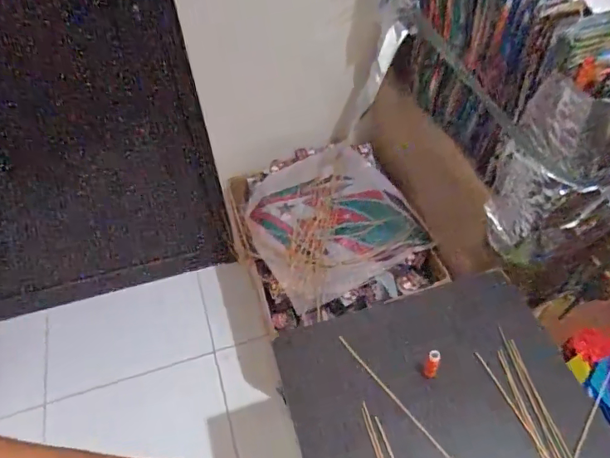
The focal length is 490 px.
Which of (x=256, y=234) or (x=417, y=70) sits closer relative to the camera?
(x=417, y=70)

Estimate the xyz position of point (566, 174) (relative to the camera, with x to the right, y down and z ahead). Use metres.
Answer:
(0.413, -0.086, 0.755)

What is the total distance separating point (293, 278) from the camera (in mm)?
1162

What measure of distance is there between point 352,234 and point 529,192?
46.8cm

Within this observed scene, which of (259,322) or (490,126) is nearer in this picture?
(490,126)

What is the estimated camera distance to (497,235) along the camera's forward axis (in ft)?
3.023

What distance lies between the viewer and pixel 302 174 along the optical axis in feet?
4.523

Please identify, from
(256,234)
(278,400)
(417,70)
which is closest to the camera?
(417,70)

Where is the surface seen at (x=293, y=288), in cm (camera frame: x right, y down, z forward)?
(-2.6, 14.0, 115.2)

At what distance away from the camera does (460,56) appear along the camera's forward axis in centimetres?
97.3

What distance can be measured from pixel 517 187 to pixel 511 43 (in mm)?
241

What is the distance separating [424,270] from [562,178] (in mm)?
477

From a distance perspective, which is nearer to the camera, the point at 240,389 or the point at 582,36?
the point at 582,36

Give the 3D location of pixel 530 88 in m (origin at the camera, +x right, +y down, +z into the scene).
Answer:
(0.354, -0.220, 0.756)

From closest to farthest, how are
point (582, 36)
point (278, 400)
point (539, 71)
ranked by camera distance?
point (582, 36), point (539, 71), point (278, 400)

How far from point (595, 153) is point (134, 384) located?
4.553ft

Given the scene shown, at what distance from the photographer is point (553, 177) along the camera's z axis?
0.778 meters

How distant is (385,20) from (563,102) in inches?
22.84

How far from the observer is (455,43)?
0.973m

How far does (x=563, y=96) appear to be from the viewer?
654mm

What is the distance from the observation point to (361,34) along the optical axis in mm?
1326

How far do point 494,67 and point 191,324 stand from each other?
3.880ft

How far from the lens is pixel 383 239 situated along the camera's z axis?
1.192 meters
